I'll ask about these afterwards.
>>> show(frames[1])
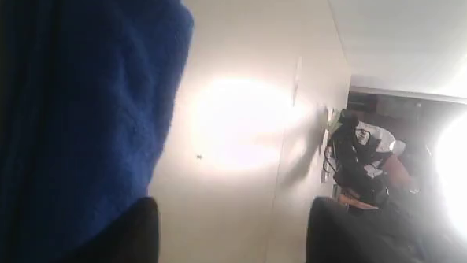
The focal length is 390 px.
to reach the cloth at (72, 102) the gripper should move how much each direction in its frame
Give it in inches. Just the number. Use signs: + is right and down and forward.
[-2.4, -1.4, +1.5]
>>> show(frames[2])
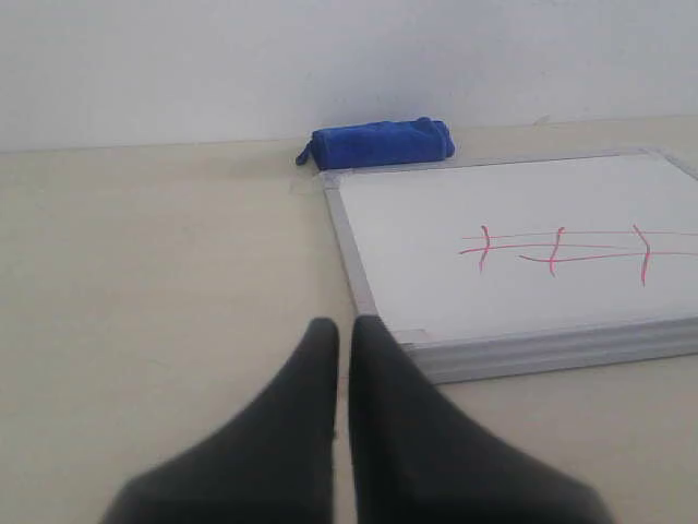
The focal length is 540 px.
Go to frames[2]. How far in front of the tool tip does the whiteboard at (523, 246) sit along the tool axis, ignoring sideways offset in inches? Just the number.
13.3
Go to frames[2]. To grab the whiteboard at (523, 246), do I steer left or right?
right
